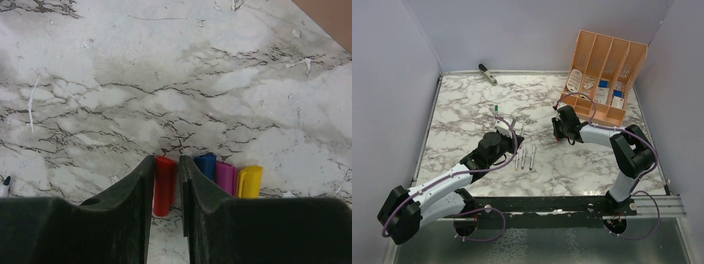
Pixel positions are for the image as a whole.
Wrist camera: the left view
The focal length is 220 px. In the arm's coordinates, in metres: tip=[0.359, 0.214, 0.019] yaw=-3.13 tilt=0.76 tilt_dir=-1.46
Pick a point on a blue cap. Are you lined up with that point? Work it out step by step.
Blue cap: pixel (206, 165)
Going straight down, the gripper lands at: (166, 159)
Error right in the picture ≈ 0.027 m
Error up in the picture ≈ -0.002 m
Picture right, in the arm's axes = (cos(yaw), sin(yaw)) = (cos(-3.13), sin(-3.13)) = (-1.000, -0.012)
Picture up, in the arm's axes = (-sin(yaw), cos(yaw)) = (0.012, -1.000)
Move = error right * picture right + error up * picture up = 0.027 * (-1.000, -0.012) + (-0.002) * (0.012, -1.000) = (-0.027, 0.002) m
Goal = tip + move = (0.359, 0.214) + (-0.027, 0.002) = (0.332, 0.216) m
Distance to move = sqrt((-0.027)^2 + 0.002^2) = 0.027 m
Lined up (within 0.02 m)? 0.027 >= 0.02, so no
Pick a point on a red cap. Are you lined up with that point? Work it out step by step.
Red cap: pixel (163, 184)
Going straight down, the gripper lands at: (166, 159)
Error right in the picture ≈ -0.002 m
Error up in the picture ≈ -0.017 m
Picture right, in the arm's axes = (cos(yaw), sin(yaw)) = (cos(-3.13), sin(-3.13)) = (-1.000, -0.012)
Picture up, in the arm's axes = (-sin(yaw), cos(yaw)) = (0.012, -1.000)
Move = error right * picture right + error up * picture up = -0.002 * (-1.000, -0.012) + (-0.017) * (0.012, -1.000) = (0.002, 0.017) m
Goal = tip + move = (0.359, 0.214) + (0.002, 0.017) = (0.361, 0.231) m
Distance to move = sqrt(0.002^2 + 0.017^2) = 0.017 m
Lined up (within 0.02 m)? 0.017 < 0.02, so yes
